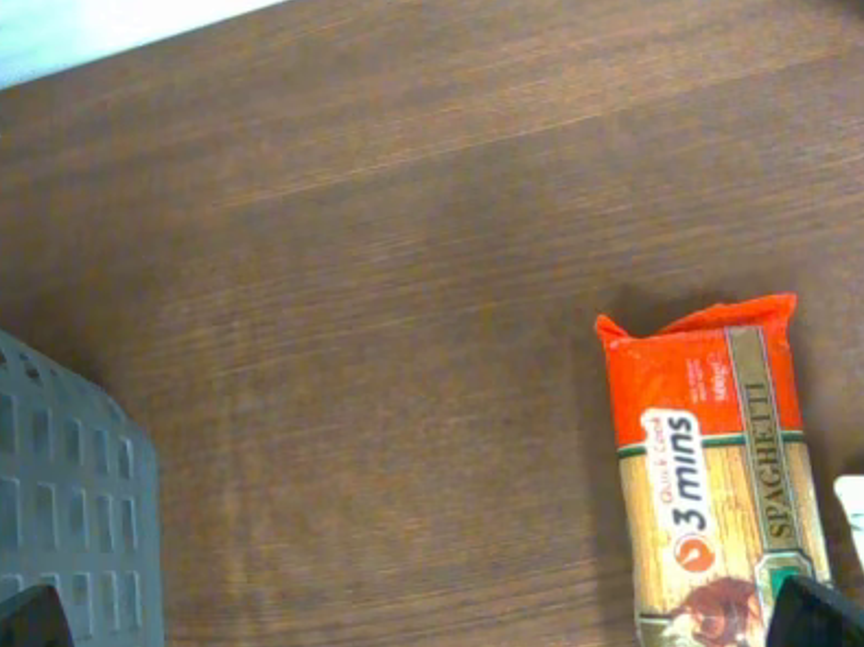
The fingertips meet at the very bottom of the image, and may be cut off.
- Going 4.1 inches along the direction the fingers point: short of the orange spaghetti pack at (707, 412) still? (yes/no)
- Yes.
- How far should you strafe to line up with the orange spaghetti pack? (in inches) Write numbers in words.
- Right five inches.
